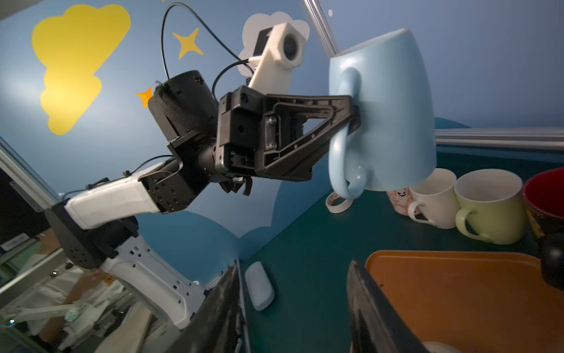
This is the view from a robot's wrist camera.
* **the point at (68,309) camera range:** 37.9 inches
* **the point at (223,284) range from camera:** 3.1 inches
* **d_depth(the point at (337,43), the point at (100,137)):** 5.0 inches
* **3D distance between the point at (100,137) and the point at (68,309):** 37.4 inches
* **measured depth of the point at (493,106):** 17.9 inches
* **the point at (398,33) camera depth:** 5.4 inches
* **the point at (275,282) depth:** 22.2 inches
